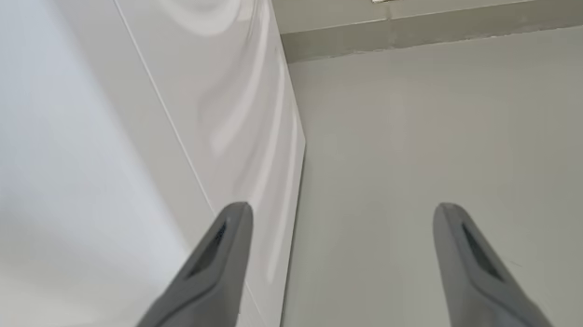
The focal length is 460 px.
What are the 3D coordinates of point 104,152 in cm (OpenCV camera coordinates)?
(-10.5, -0.6, 26.6)

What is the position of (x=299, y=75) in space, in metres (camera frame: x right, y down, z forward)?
(0.017, -0.178, 0.929)

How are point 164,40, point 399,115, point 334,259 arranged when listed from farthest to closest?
point 399,115 → point 334,259 → point 164,40

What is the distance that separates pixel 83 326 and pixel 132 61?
0.825ft

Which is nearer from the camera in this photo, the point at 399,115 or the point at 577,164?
the point at 577,164

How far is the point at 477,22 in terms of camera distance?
0.868 meters

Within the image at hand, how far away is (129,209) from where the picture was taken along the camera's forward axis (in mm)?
295

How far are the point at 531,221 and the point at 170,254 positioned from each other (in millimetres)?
432

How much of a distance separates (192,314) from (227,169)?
0.326m

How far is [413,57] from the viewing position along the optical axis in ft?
2.905

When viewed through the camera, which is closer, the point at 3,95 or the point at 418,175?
the point at 3,95

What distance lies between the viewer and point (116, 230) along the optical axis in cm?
31.1

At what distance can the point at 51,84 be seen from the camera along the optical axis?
0.783 feet

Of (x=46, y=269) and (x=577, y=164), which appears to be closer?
(x=46, y=269)

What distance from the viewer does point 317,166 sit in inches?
28.00

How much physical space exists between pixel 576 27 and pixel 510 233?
0.535 m

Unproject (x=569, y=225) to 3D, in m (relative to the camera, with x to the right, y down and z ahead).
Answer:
(0.329, 0.075, 0.523)

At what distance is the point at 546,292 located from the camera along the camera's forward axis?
0.473 meters

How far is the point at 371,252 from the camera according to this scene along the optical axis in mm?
569

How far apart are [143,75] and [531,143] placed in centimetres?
56.5

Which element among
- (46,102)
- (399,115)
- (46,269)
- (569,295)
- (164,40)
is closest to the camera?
(46,102)

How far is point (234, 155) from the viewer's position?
41.8cm

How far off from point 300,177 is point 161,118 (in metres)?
0.413
